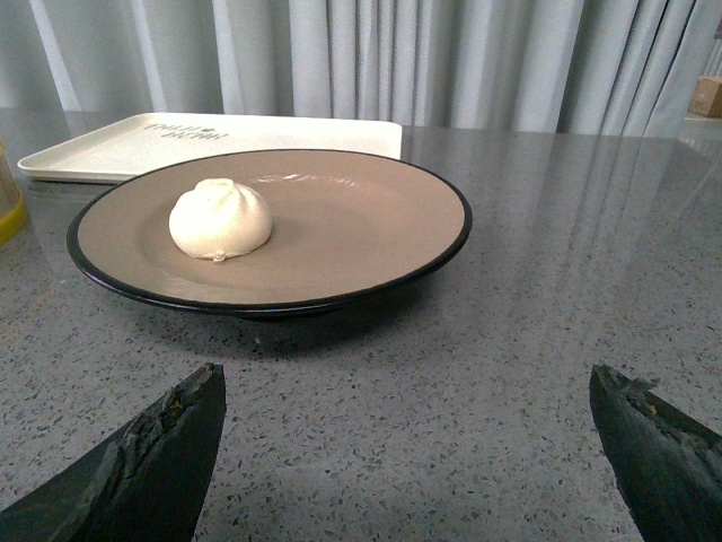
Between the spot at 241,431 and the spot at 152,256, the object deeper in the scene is the spot at 152,256.
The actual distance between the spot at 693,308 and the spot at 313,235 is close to 23.6 centimetres.
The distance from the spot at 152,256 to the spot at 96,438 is 9.6 centimetres.
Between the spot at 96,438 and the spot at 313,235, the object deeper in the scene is the spot at 313,235.
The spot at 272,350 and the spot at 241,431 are 5.1 centimetres apart.
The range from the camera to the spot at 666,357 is 22.7 centimetres.
